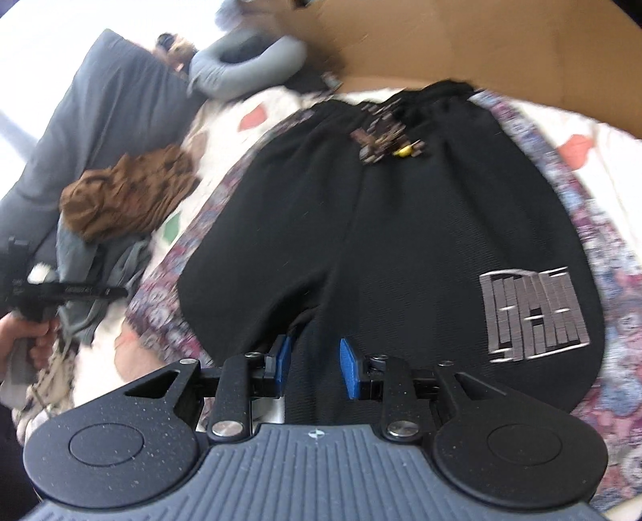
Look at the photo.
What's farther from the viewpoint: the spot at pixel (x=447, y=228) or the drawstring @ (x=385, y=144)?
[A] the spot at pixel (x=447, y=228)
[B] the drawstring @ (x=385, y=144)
B
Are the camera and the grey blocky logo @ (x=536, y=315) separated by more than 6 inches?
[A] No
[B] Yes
B
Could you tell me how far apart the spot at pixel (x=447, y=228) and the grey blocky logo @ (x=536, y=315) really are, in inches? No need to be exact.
5 inches
